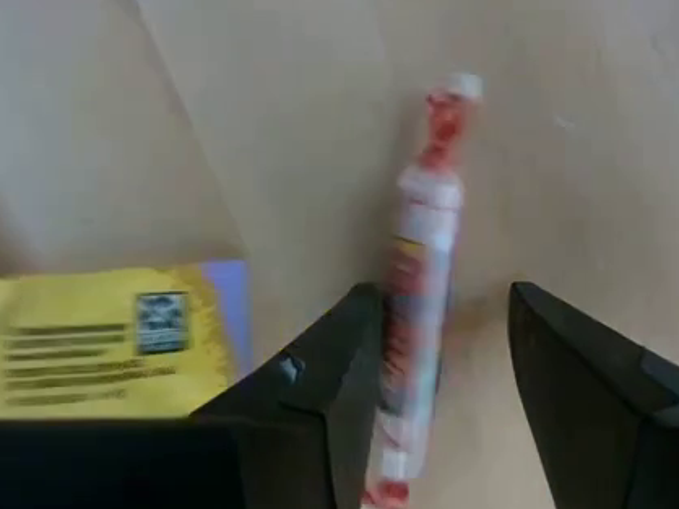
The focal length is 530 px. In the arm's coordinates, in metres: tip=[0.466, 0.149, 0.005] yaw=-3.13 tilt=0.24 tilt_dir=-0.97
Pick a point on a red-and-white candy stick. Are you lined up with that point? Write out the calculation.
Red-and-white candy stick: at (418, 257)
Going straight down, the gripper lands at: (459, 306)
Gap right in the image ≈ -0.008 m
Gap up in the image ≈ 0.012 m
Image right, in the arm's axes = (cos(yaw), sin(yaw)) = (cos(-3.13), sin(-3.13)) = (-1.000, -0.012)
Image up, in the arm's axes = (-sin(yaw), cos(yaw)) = (0.012, -1.000)
Move = gap right × image right + gap up × image up = -0.008 × (-1.000, -0.012) + 0.012 × (0.012, -1.000) = (0.008, -0.012) m
Target = tip + move = (0.466, 0.149) + (0.008, -0.012) = (0.474, 0.137) m
Distance to move = √(0.008² + (-0.012)²) = 0.014 m
Lined up (within 0.02 m)? 0.014 < 0.02, so yes
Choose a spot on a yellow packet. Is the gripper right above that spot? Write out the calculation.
Yellow packet: at (75, 358)
Going straight down, the gripper lands at: (459, 306)
Gap right in the image ≈ -0.072 m
Gap up in the image ≈ -0.006 m
Image right, in the arm's axes = (cos(yaw), sin(yaw)) = (cos(-3.13), sin(-3.13)) = (-1.000, -0.012)
Image up, in the arm's axes = (-sin(yaw), cos(yaw)) = (0.012, -1.000)
Move = gap right × image right + gap up × image up = -0.072 × (-1.000, -0.012) + (-0.006) × (0.012, -1.000) = (0.072, 0.007) m
Target = tip + move = (0.466, 0.149) + (0.072, 0.007) = (0.538, 0.156) m
Distance to move = √(0.072² + 0.007²) = 0.072 m
Lined up (within 0.02 m)? 0.072 ≥ 0.02, so no
